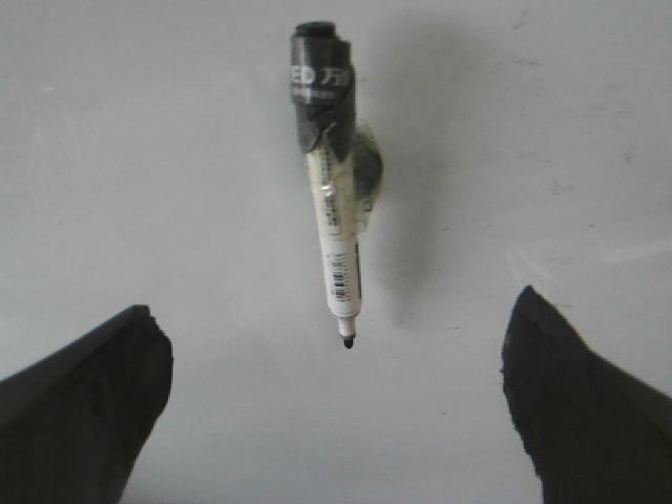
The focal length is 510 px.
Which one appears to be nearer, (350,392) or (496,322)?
(496,322)

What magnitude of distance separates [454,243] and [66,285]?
182 millimetres

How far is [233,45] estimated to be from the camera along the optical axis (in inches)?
7.47

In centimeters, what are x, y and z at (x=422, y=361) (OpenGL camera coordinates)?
(4.1, -6.4, -24.9)

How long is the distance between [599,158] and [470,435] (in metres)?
0.154

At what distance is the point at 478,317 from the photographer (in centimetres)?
23.4

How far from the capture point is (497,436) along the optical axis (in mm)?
266

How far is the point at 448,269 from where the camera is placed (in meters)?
0.225

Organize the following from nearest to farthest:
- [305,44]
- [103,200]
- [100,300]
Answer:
[305,44], [103,200], [100,300]

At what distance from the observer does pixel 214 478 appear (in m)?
0.302

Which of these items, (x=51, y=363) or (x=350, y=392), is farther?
(x=350, y=392)

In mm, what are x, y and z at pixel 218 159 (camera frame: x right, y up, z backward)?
(-48, 28, -210)

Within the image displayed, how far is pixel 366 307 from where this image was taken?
0.238 m

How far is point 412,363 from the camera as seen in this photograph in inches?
9.85

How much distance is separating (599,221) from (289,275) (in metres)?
0.131

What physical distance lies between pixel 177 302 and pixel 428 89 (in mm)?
150

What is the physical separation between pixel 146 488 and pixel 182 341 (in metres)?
0.120

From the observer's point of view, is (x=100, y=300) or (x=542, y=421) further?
(x=100, y=300)

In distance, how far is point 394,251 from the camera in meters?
0.223

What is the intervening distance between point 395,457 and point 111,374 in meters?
0.226

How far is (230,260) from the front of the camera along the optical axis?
23.3 cm

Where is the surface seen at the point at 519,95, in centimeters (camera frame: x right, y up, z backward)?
(6.6, 4.9, -18.8)

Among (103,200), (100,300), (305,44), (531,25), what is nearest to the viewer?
(305,44)
